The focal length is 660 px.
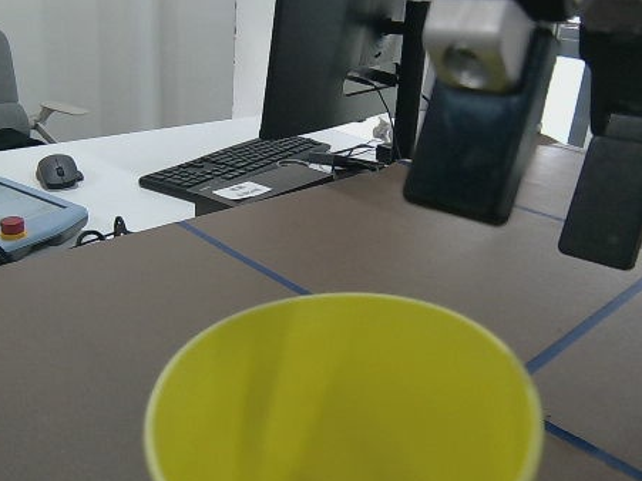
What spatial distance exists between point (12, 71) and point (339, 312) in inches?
90.11

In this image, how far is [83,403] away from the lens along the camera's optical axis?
0.44 m

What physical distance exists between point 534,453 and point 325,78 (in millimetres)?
944

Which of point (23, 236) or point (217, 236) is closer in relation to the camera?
point (217, 236)

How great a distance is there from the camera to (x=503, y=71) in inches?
4.99

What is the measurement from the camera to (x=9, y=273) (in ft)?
1.93

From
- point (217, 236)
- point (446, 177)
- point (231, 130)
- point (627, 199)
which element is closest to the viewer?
point (446, 177)

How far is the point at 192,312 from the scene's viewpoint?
55.4 cm

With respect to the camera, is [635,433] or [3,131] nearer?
[635,433]

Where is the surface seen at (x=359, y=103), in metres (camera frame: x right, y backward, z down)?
(0.065, -1.121, -0.234)

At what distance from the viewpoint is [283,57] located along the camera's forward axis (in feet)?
3.00

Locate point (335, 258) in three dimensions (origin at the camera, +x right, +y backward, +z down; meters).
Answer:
(0.014, -0.680, 0.018)

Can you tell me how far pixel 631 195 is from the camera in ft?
0.66

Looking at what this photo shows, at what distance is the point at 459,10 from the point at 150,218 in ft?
3.02

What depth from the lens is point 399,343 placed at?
15.2 cm

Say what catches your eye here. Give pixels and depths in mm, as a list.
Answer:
- cup (343, 430): 159 mm
- keyboard (237, 161): 1241 mm
- monitor (335, 13): 981 mm

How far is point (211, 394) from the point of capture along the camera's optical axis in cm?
14.3

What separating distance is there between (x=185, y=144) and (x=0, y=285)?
85.2 cm
